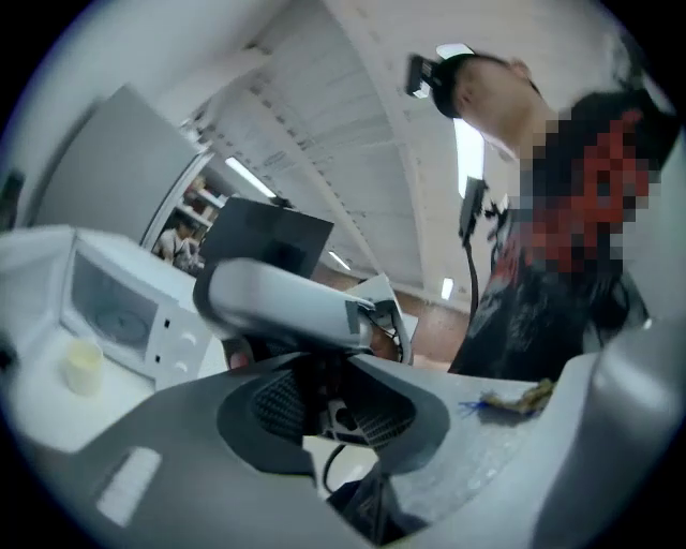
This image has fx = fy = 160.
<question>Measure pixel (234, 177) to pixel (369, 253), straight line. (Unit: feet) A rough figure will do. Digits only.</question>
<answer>13</answer>
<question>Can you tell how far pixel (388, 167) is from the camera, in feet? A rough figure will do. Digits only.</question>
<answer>6</answer>
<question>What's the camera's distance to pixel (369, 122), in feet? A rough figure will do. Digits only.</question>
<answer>5</answer>
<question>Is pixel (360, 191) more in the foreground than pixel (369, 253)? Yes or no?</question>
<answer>Yes.</answer>
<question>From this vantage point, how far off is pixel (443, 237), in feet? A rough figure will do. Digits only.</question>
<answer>9</answer>
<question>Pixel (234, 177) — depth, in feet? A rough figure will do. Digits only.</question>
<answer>9</answer>
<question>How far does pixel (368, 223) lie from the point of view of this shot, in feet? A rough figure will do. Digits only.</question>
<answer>11</answer>
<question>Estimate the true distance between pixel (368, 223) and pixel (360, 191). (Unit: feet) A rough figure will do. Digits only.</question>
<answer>3</answer>
